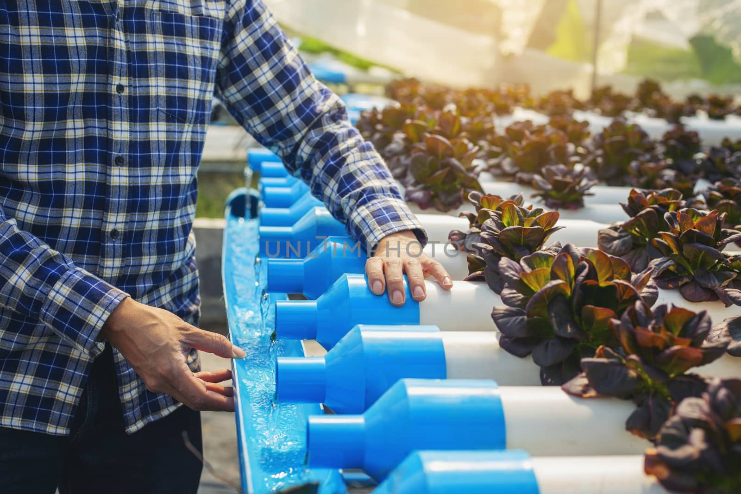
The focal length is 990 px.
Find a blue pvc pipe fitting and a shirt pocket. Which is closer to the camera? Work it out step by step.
Blue pvc pipe fitting: pixel (411, 425), depth ≈ 84.7 cm
Shirt pocket: pixel (185, 65), depth ≈ 135.7 cm
Comparison: 84.7 < 135.7
Closer: blue pvc pipe fitting
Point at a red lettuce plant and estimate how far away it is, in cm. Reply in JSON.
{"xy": [565, 307], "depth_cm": 96.1}
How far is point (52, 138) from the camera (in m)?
1.26
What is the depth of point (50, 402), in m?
1.28
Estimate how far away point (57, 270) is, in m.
1.17
